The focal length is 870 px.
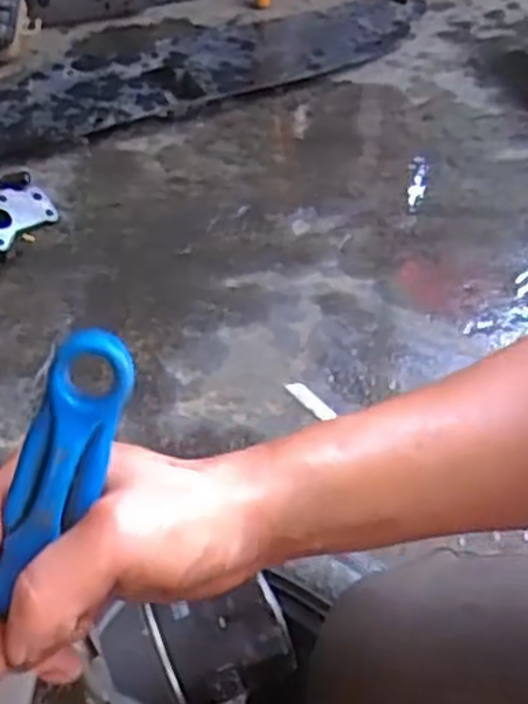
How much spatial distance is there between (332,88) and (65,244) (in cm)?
52.7

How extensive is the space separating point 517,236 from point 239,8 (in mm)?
725

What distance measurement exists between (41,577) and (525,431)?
20.1 cm

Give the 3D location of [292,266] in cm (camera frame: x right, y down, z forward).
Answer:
(3.2, -10.6, 108.0)

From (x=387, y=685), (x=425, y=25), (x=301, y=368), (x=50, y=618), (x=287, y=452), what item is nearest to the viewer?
(x=50, y=618)

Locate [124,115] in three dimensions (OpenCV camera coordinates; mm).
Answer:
(-207, -348, 1249)

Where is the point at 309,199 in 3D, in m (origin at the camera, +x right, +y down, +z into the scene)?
(0.058, -0.206, 1.183)

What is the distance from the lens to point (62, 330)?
3.235ft

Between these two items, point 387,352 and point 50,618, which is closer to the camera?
point 50,618

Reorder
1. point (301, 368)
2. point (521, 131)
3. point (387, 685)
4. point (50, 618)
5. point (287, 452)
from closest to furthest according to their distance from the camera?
point (50, 618)
point (287, 452)
point (387, 685)
point (301, 368)
point (521, 131)

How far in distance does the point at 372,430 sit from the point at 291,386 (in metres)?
0.586

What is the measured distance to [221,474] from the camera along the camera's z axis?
1.073 feet

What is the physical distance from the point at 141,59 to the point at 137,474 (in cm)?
119.2

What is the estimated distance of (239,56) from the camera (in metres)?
1.383

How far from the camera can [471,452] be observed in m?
0.359

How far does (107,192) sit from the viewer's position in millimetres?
1170

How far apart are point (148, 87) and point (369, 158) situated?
0.352m

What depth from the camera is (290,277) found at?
3.505ft

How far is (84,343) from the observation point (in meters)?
0.281

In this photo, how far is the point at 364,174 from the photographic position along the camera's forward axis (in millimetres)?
1210

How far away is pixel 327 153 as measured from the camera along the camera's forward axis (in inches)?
49.01

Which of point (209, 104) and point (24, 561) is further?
point (209, 104)

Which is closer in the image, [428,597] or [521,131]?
[428,597]
